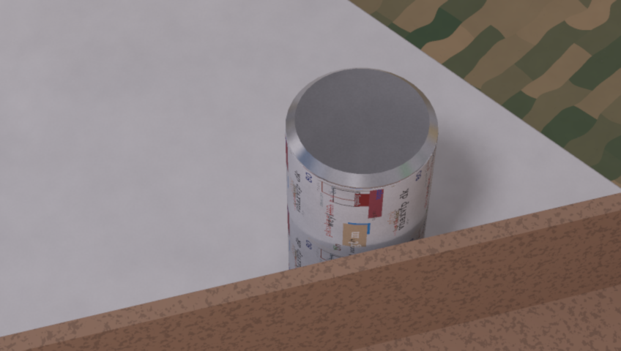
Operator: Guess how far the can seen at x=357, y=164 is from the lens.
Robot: around 524 millimeters
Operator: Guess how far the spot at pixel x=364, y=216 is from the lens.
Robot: around 539 millimeters
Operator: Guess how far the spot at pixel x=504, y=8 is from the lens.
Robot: around 1723 millimeters
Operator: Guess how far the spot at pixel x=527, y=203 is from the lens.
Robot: around 660 millimeters
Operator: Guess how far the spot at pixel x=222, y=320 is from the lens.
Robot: around 550 millimeters
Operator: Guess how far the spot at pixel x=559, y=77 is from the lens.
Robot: around 1650 millimeters
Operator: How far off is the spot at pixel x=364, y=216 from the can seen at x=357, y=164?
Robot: around 27 millimeters
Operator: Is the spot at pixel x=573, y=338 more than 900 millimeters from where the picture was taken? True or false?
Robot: false
